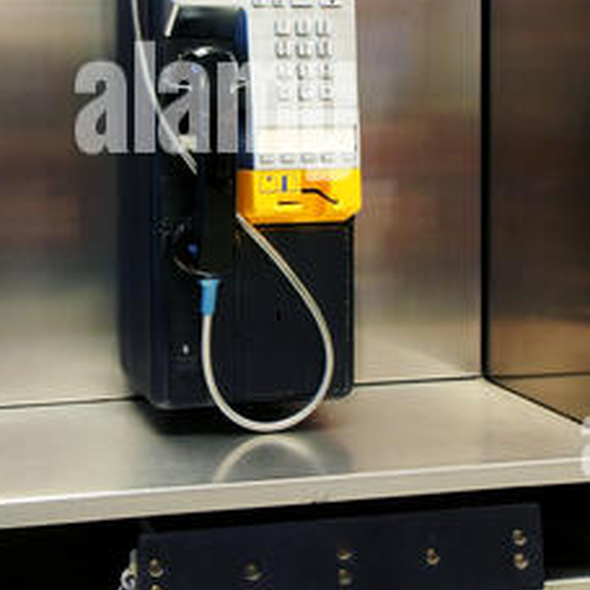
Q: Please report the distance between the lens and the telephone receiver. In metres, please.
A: Estimated at 1.75 m.
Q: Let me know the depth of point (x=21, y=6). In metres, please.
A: Its depth is about 1.98 m.
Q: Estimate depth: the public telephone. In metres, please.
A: Roughly 1.77 m from the viewpoint.
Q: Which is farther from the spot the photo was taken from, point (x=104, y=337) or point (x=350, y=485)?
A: Point (x=104, y=337), by depth.
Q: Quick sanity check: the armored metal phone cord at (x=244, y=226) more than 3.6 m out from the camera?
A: no
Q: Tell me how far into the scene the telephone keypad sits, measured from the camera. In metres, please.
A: I'd say 1.79 m.
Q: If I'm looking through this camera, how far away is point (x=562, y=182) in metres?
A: 1.99 m, roughly.
